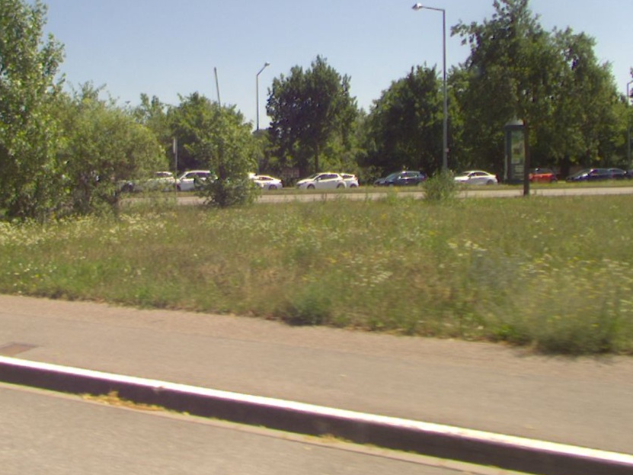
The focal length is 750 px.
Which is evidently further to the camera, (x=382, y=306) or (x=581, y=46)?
(x=581, y=46)

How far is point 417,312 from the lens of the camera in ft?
23.7

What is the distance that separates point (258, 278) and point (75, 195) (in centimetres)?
1353

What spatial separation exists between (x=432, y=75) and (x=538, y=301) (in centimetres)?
6364

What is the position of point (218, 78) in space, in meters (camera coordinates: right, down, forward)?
(-3.48, -5.47, 26.29)

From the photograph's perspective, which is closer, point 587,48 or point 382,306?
point 382,306

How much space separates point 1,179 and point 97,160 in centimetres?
245

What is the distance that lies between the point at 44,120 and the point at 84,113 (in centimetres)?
418

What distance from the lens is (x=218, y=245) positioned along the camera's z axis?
13.0 meters

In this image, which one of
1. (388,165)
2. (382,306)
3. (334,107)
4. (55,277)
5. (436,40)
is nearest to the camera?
(382,306)

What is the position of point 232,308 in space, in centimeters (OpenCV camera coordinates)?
(-86, 69, 756)

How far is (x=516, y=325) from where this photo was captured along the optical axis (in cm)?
659

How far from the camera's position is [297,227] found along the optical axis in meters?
14.6

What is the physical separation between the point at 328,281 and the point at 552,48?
3508cm

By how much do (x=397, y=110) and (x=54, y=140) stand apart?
5391 centimetres

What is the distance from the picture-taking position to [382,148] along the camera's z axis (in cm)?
7644

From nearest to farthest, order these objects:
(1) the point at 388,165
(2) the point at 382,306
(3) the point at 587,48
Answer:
(2) the point at 382,306 → (3) the point at 587,48 → (1) the point at 388,165

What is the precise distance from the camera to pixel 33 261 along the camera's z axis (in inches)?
383

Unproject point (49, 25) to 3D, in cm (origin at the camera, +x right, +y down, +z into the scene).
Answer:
(-673, -517, 1795)

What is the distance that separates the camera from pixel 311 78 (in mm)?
61891

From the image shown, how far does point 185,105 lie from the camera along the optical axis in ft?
200

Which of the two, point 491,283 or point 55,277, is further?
point 55,277

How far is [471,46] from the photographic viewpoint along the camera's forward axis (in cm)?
4274
